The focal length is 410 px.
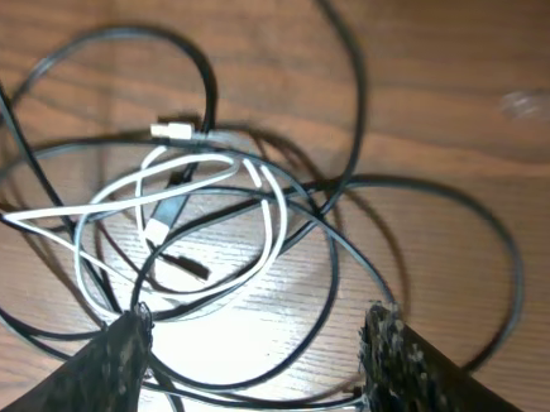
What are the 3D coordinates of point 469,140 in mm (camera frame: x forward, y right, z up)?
(235, 108, 36)

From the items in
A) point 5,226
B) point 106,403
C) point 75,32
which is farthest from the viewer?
point 5,226

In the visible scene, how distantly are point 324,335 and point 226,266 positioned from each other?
7.7 centimetres

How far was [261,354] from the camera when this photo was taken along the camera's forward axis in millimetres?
273

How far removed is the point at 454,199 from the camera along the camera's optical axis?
0.243 meters

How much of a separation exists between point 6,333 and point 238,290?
0.560ft

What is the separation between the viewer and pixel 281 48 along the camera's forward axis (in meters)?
0.227

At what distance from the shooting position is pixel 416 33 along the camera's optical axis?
0.731ft

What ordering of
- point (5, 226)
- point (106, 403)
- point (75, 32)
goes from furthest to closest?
point (5, 226) > point (75, 32) > point (106, 403)

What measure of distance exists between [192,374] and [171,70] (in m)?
0.200

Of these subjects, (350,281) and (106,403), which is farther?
(350,281)

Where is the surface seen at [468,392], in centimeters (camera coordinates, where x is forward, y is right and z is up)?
(6.4, 2.9, -2.8)

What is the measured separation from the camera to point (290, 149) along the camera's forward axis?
24.0 cm

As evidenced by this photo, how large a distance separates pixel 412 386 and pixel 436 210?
192mm

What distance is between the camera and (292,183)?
0.784 feet

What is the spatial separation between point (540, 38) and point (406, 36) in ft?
0.224

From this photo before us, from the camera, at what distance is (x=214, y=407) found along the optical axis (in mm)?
285

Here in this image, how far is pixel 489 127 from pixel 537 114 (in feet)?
0.082

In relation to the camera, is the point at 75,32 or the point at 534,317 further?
the point at 534,317

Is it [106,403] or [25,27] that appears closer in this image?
[106,403]

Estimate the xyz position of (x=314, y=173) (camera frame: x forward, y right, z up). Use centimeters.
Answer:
(24.3, 2.2, 1.9)

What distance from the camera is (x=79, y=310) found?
0.270 m

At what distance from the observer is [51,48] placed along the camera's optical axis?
0.230 meters
